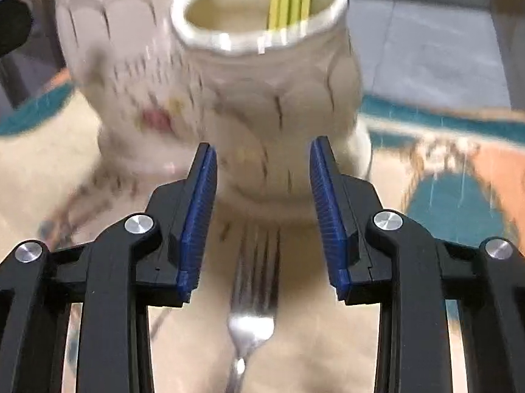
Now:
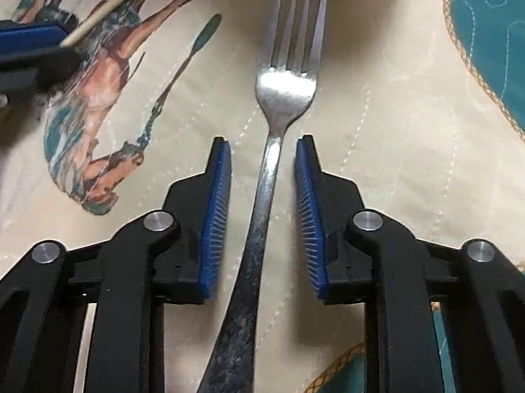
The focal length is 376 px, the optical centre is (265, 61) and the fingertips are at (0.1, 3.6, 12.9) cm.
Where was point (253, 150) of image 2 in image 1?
[224, 366]
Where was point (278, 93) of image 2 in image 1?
[244, 329]
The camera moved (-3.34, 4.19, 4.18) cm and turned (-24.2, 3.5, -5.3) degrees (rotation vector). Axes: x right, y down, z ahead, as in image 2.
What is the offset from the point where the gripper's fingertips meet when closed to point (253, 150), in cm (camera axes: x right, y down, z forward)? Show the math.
Same point in image 1: (224, 366)
Lens distortion: too large to triangulate
Estimated depth ≈ 12.9 cm
Right of the camera = (x − centre x) × depth / focal length = (253 − 265) × 12.9 / 376 = -0.4 cm
Down from the camera = (y − centre y) × depth / focal length = (150 − 61) × 12.9 / 376 = 3.1 cm
From the fingertips = (right, down, depth) − fingertips = (-0.4, 3.1, 12.9) − (0.1, 3.6, 12.9) = (-0.5, -0.5, 0.0) cm
If I closed now, would that point be between the fingertips? yes
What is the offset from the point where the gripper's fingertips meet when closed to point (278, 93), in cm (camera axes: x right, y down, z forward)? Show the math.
Same point in image 1: (244, 329)
Lens distortion: too large to triangulate
Estimated depth ≈ 14.1 cm
Right of the camera = (x − centre x) × depth / focal length = (278 − 265) × 14.1 / 376 = 0.5 cm
Down from the camera = (y − centre y) × depth / focal length = (93 − 61) × 14.1 / 376 = 1.2 cm
From the fingertips = (right, down, depth) − fingertips = (0.5, 1.2, 14.1) − (0.1, 3.6, 12.9) = (0.4, -2.4, 1.2) cm
If I closed now, would that point be between the fingertips? no
